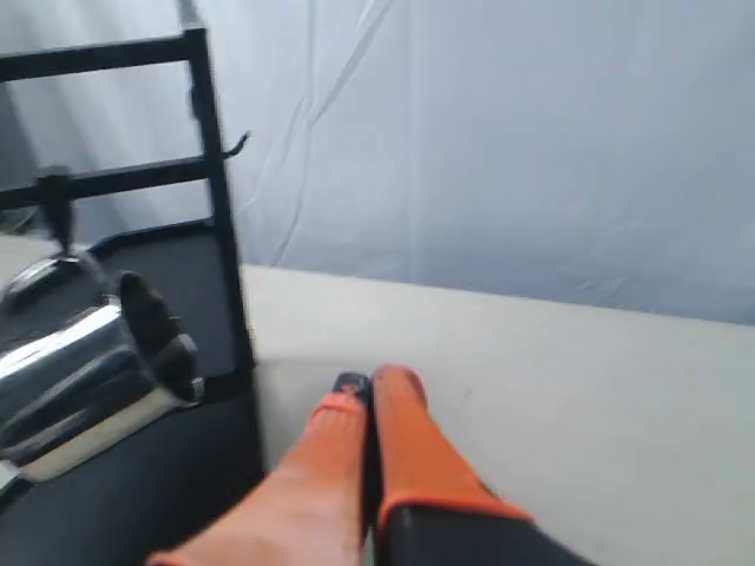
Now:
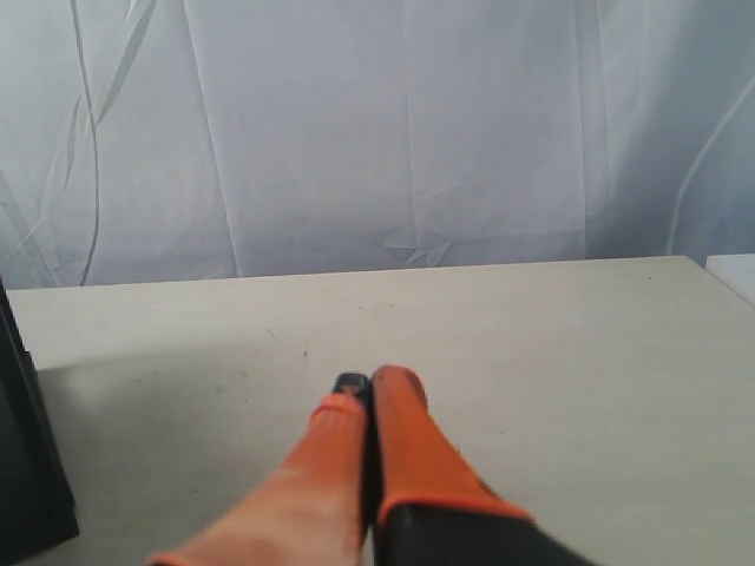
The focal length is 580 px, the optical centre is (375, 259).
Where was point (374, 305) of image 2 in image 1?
[539, 342]
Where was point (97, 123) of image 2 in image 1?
[314, 121]
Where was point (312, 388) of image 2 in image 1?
[473, 426]
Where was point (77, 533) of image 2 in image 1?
hidden
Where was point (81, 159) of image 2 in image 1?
[294, 153]
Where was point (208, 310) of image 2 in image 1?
[385, 314]
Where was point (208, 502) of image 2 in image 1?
hidden
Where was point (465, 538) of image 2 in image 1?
on the gripper
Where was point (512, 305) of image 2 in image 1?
[683, 374]
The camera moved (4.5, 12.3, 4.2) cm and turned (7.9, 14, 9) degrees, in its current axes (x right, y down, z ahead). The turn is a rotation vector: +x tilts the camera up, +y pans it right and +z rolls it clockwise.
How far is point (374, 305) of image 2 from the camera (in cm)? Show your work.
Same point in image 1: (539, 342)
Lens distortion: small
Without the rotation = (539, 342) rotated by (-7.9, -14, -9) degrees = (413, 405)
Disparity in y = 405 - 305 = 100 px
Pixels from centre = 405 - 259 = 146 px
Depth = (focal length · move down - pixels from centre · move ahead) / disparity = (580 · 12.3 - 146 · 4.2) / 100 = (7134 - 613.2) / 100 = 6520.8 / 100 = 65.2 cm
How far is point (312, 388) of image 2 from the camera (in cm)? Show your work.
Same point in image 1: (473, 426)
Lens distortion: small
Without the rotation = (473, 426) rotated by (-7.9, -14, -9) degrees = (364, 506)
Disparity in y = 506 - 388 = 118 px
Pixels from centre = 506 - 259 = 247 px
Depth = (focal length · move down - pixels from centre · move ahead) / disparity = (580 · 12.3 - 247 · 4.2) / 118 = (7134 - 1037.4) / 118 = 6096.6 / 118 = 51.7 cm
